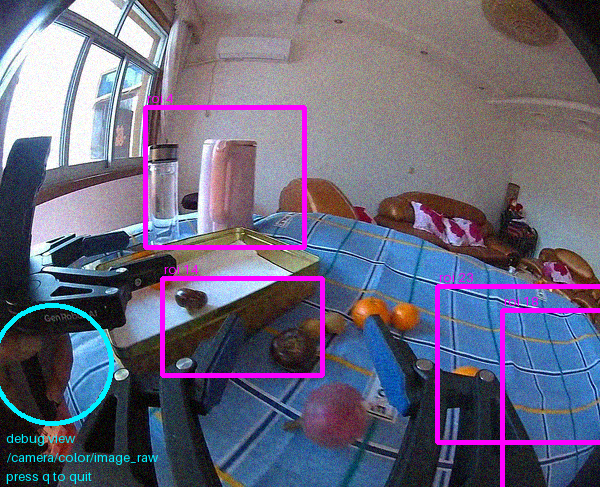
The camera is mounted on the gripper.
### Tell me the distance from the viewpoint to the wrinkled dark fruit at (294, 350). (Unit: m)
0.199

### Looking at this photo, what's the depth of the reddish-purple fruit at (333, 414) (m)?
0.120

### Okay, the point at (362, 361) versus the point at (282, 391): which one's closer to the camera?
point at (282, 391)

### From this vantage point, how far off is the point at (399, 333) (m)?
0.266

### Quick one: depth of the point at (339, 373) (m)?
0.203

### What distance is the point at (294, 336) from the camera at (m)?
0.209

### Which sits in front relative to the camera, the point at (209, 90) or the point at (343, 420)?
point at (343, 420)

